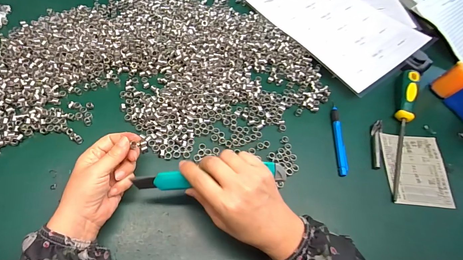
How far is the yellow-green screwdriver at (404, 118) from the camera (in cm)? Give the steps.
Opposite edges: (412, 69), (392, 199)
Actual span parallel to the image plane: about 20.5 cm
Span in pixels = sqrt((412 - 392)^2 + (199 - 69)^2) = 132 px
Focal length: about 270 px
Depth = focal length * actual span / span in pixels = 270 * 20.5 / 132 = 41.9 cm
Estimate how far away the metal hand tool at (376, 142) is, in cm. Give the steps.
Opposite edges: (376, 121), (375, 169)
Actual span parallel to the image plane: about 7.5 cm
Span in pixels = sqrt((376 - 375)^2 + (169 - 121)^2) = 48 px
Depth = focal length * actual span / span in pixels = 270 * 7.5 / 48 = 42.2 cm
